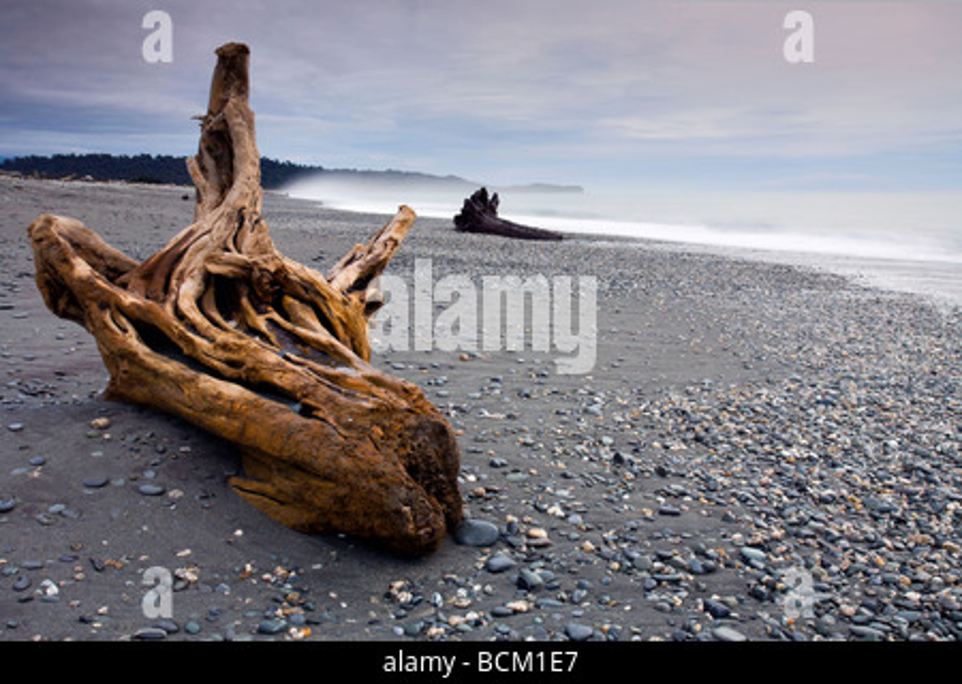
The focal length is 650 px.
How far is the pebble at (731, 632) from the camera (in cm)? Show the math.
Edges: (711, 632), (746, 636)
True size ≈ 19.2 cm
Size in the image = sqrt((746 - 711)^2 + (636 - 632)^2) = 35 px
Depth = focal length * true size / size in the image = 650 * 19.2 / 35 = 356.6 cm
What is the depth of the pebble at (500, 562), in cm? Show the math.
Edges: (485, 569), (513, 559)
True size ≈ 19.2 cm
Size in the image = sqrt((513 - 485)^2 + (569 - 559)^2) = 30 px
Depth = focal length * true size / size in the image = 650 * 19.2 / 30 = 416.0 cm
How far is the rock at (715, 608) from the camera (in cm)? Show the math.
Edges: (702, 605), (731, 613)
True size ≈ 17.6 cm
Size in the image = sqrt((731 - 702)^2 + (613 - 605)^2) = 30 px
Depth = focal length * true size / size in the image = 650 * 17.6 / 30 = 381.3 cm
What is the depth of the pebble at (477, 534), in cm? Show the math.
Edges: (455, 529), (500, 537)
True size ≈ 31.4 cm
Size in the image = sqrt((500 - 455)^2 + (537 - 529)^2) = 46 px
Depth = focal length * true size / size in the image = 650 * 31.4 / 46 = 443.7 cm
